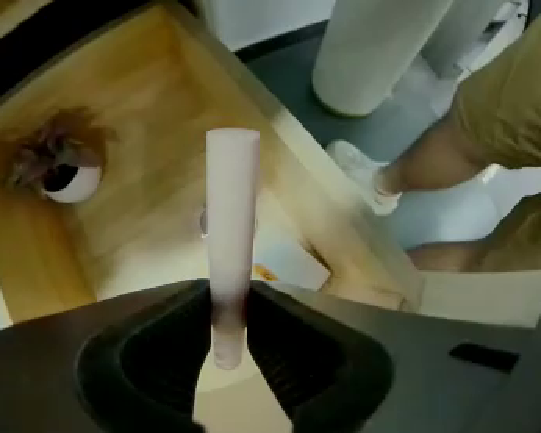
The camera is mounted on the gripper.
d(the spot at pixel <111, 88>, the open drawer located at <139, 160>) ... 7.7 cm
3D dist the spot at pixel <103, 41> to the spot at pixel <68, 282> ... 20.6 cm
the open drawer located at <139, 160> depth estimate ... 20.1 cm
